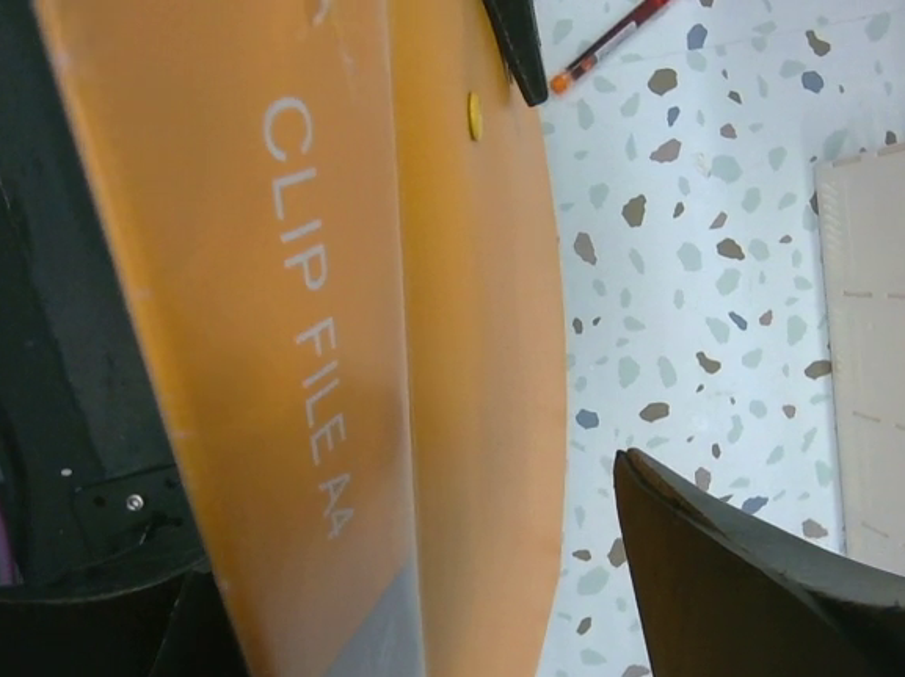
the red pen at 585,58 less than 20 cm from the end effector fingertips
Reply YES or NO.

NO

